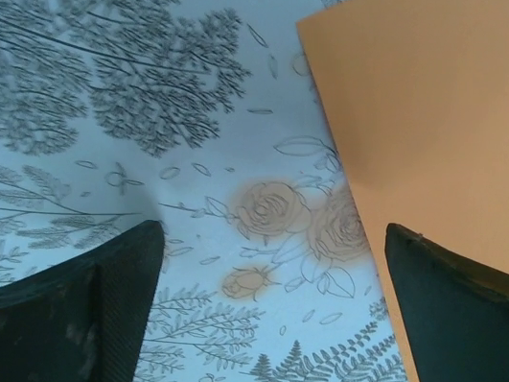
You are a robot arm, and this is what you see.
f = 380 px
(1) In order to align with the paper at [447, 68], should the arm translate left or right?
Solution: Right.
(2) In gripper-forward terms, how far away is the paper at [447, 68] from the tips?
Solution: Around 2.1in.
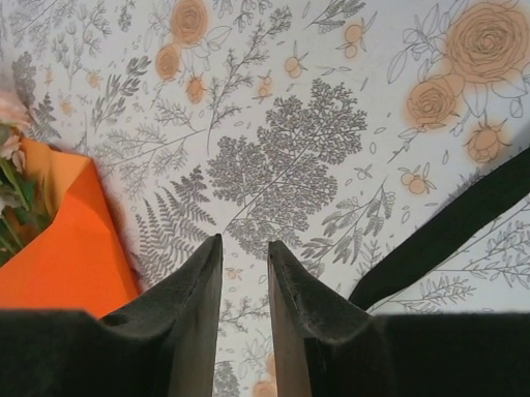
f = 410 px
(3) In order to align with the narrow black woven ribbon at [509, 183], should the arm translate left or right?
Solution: Right.
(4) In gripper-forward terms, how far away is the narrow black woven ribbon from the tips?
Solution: Around 2.9in.
